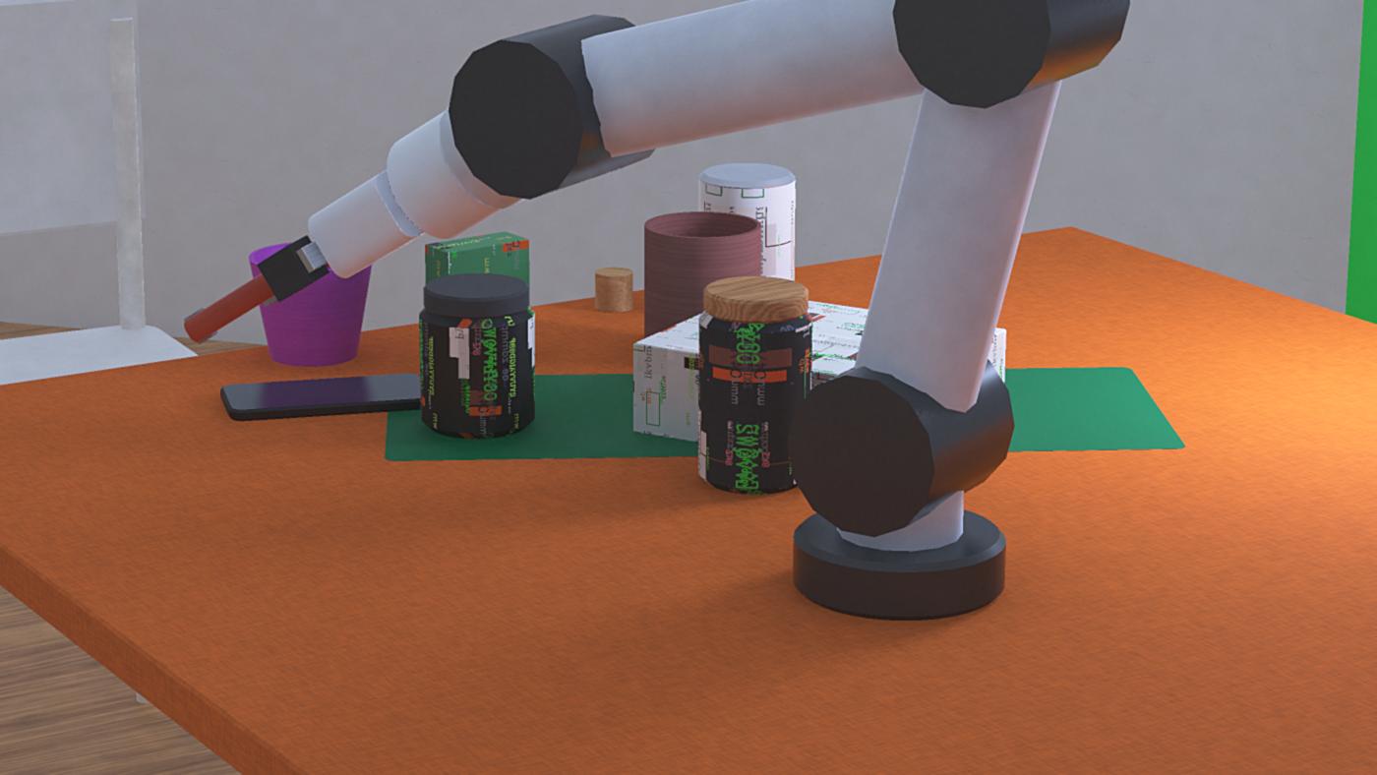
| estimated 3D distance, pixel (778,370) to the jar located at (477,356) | 23 cm. |
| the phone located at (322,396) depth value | 240 cm. |
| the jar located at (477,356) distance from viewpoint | 231 cm. |
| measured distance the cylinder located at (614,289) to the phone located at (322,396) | 33 cm. |
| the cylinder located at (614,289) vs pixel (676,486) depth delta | 42 cm. |
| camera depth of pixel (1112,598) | 203 cm. |
